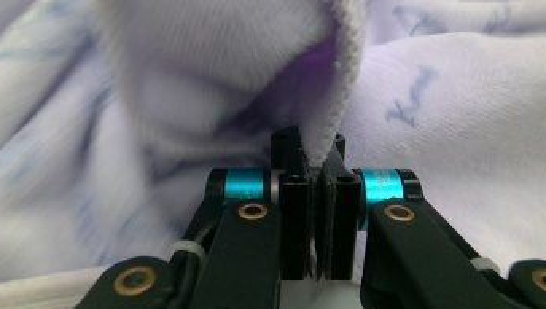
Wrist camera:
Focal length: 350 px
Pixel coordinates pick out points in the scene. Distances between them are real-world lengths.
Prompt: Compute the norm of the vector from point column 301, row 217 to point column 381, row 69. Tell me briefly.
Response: Best guess: 3.5 inches.

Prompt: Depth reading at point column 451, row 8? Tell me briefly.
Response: About 6.5 inches.

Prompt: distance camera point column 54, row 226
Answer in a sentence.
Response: I'd estimate 3.8 inches.

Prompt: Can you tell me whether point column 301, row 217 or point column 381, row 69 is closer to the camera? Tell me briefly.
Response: Point column 301, row 217, by the look of it.

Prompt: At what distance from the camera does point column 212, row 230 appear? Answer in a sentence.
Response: Its depth is about 2.9 inches.

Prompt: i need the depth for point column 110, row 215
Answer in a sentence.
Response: It's roughly 3.9 inches from the lens.

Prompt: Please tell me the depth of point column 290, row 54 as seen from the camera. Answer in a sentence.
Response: I'd estimate 3.4 inches.

